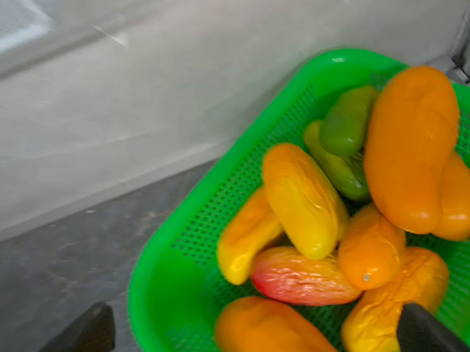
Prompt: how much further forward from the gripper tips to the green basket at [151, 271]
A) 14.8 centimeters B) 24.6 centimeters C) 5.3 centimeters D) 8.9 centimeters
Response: A

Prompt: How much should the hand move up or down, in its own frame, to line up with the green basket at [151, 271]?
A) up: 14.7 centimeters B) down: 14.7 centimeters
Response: B

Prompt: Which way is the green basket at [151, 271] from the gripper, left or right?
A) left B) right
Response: A

